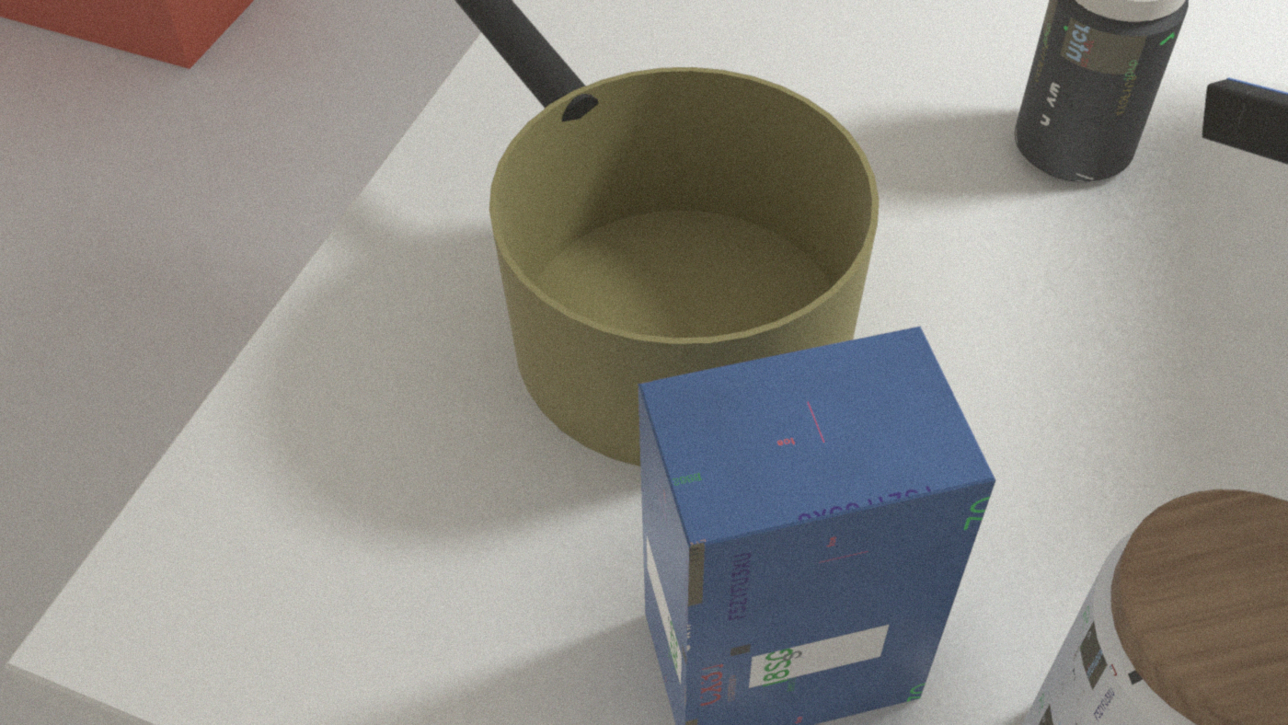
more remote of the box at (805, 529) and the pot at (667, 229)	the pot
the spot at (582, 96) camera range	24.8 inches
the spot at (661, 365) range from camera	21.6 inches
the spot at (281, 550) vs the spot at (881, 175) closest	the spot at (281, 550)
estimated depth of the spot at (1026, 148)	28.4 inches
